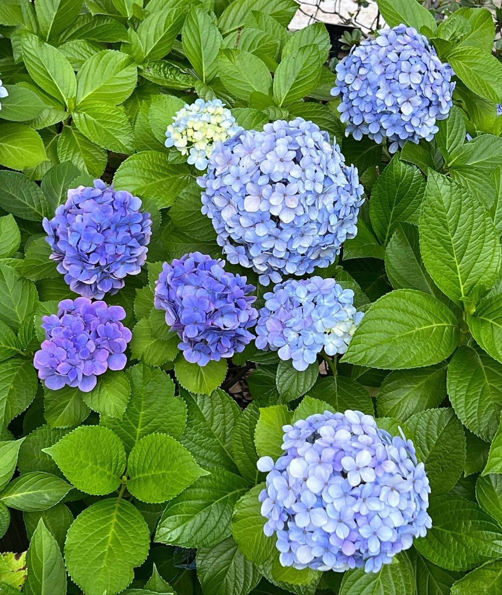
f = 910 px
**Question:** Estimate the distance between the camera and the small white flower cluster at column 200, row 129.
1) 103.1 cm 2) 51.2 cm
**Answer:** 1

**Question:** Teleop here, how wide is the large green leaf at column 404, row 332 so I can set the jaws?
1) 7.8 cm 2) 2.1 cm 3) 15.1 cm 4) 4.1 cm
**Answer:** 1

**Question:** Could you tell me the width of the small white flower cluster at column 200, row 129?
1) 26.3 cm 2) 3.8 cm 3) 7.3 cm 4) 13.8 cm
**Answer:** 3

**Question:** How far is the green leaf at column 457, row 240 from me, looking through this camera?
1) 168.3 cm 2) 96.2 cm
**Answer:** 2

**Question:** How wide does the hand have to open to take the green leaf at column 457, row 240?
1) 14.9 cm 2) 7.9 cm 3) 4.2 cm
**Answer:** 2

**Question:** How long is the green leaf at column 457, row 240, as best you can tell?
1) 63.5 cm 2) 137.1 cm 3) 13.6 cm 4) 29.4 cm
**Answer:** 3

